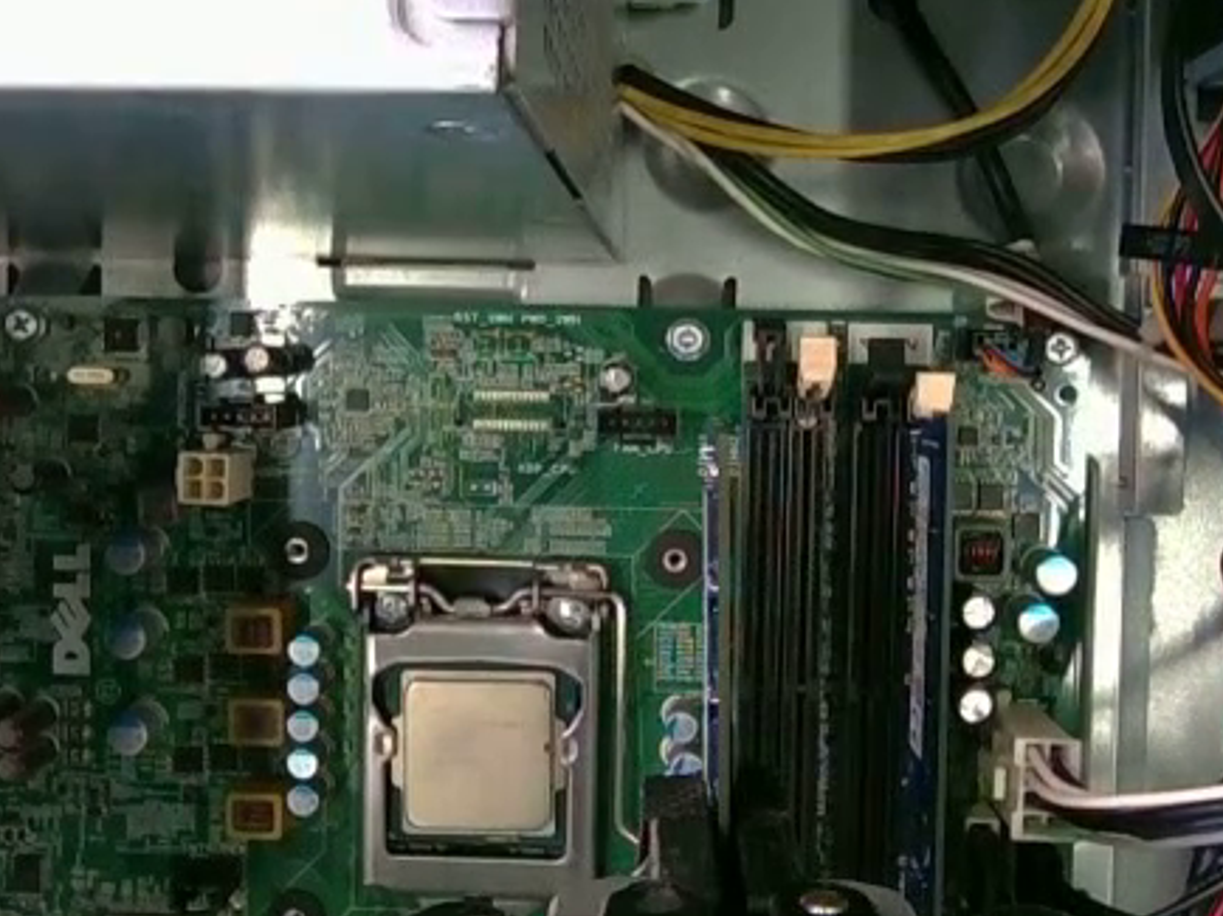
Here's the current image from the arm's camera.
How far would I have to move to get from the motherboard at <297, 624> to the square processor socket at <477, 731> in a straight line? 4.2 cm
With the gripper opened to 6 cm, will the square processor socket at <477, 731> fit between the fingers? yes
